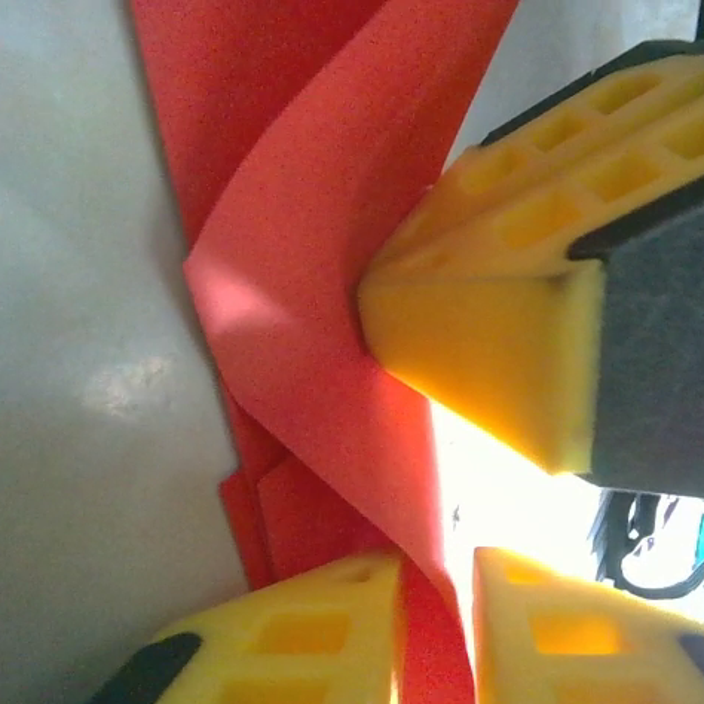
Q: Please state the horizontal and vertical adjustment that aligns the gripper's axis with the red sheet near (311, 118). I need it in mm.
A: Left by 17 mm / up by 67 mm
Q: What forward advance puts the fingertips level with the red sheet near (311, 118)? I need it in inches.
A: 0.5 in
